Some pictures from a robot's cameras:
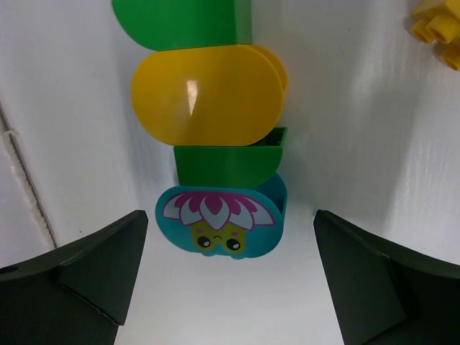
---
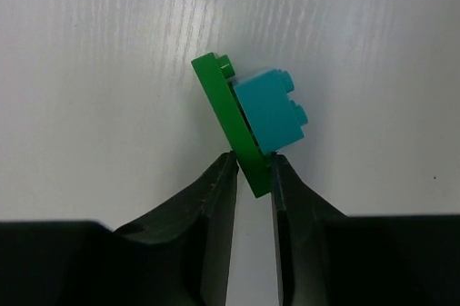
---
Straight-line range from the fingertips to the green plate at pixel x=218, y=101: 2.9 cm.
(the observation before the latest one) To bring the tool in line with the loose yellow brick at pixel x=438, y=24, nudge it right.
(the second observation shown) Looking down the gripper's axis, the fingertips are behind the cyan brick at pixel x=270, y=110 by 1.3 cm.
